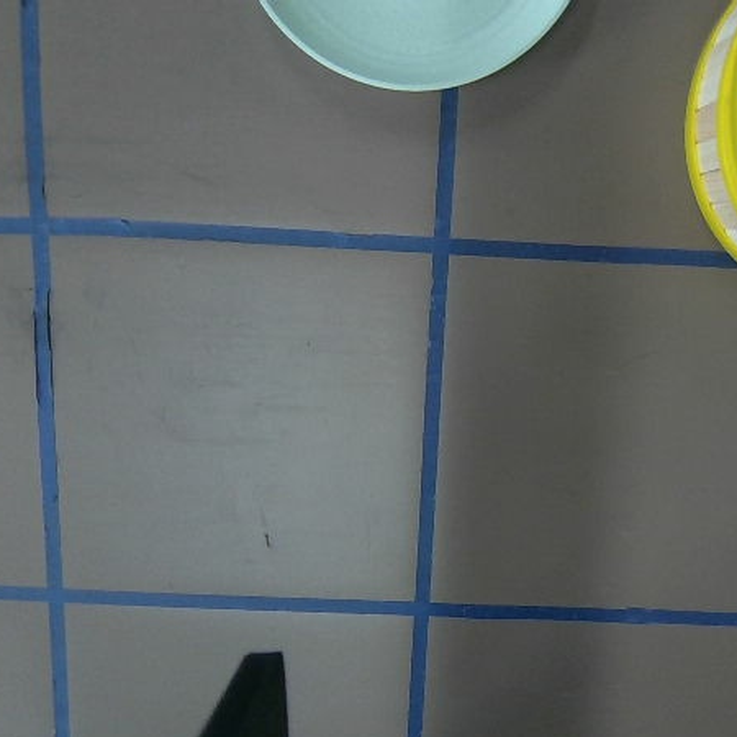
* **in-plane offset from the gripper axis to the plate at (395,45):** Left 4.5 cm, then up 22.7 cm.
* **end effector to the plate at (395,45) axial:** 29.4 cm.
